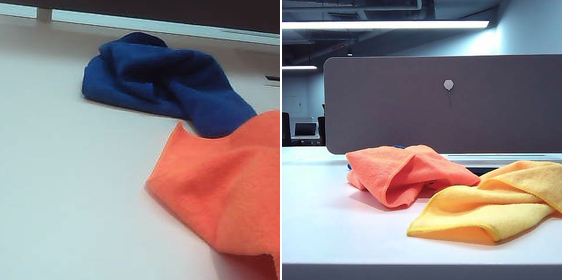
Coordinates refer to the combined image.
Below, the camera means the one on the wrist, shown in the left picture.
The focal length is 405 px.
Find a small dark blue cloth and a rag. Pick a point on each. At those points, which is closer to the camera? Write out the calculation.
Small dark blue cloth: at (165, 76), depth ~ 48.2 cm
Rag: at (277, 207), depth ~ 27.1 cm
Compare the depths: 27.1 < 48.2
Answer: rag
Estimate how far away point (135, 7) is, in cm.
62.0
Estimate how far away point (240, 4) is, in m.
0.629
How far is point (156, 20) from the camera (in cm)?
68.1
